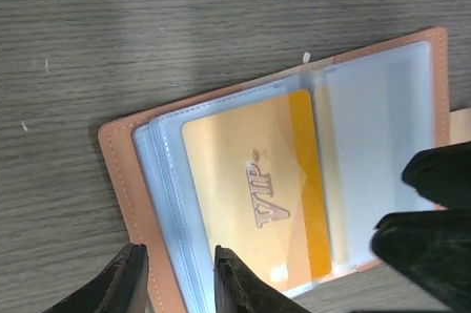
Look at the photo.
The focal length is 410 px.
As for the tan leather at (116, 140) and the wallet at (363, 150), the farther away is the wallet.
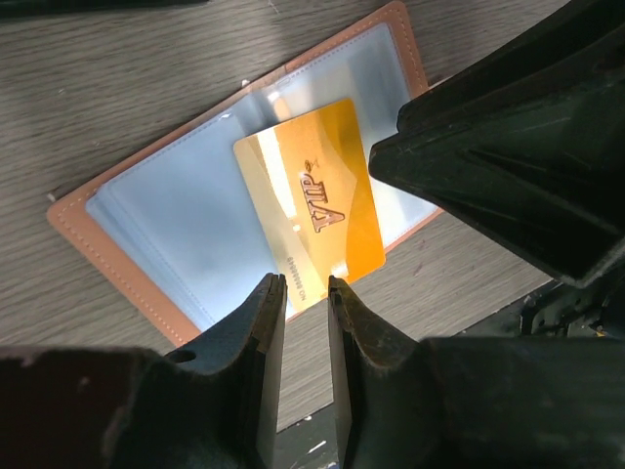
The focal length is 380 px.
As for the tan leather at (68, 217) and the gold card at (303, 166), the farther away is the gold card.
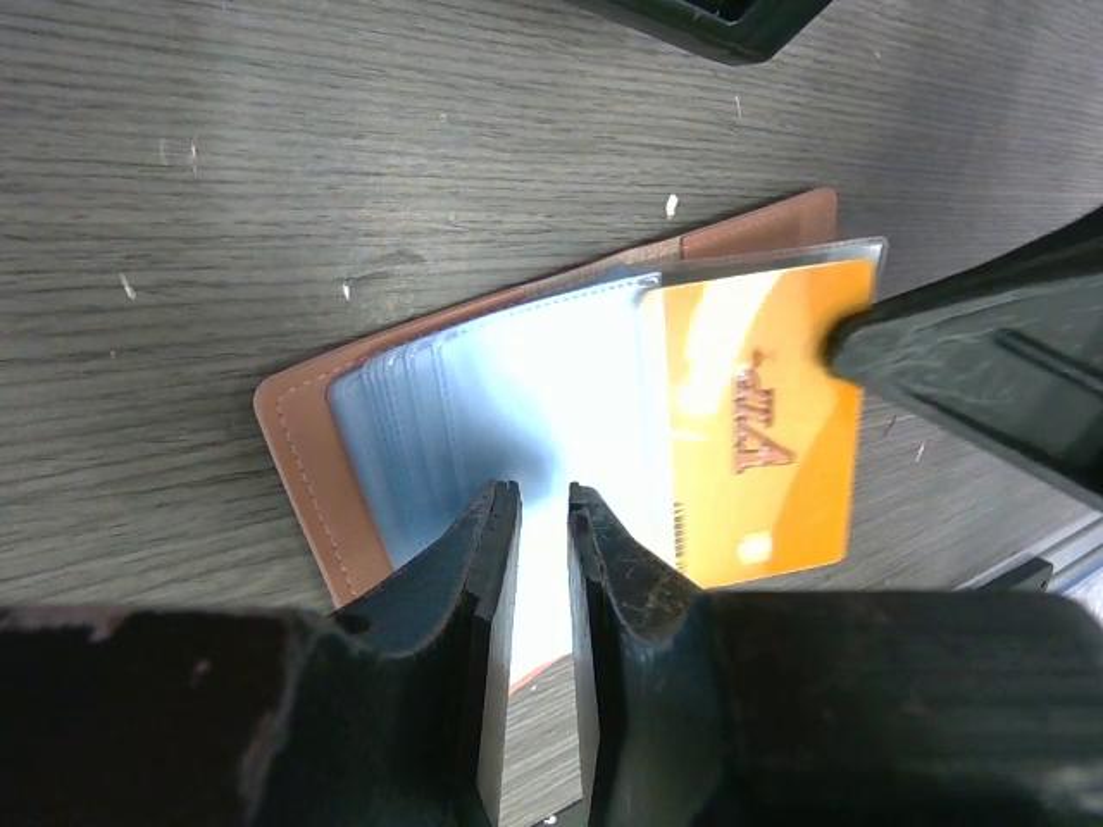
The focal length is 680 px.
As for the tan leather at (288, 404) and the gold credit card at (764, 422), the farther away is the gold credit card.
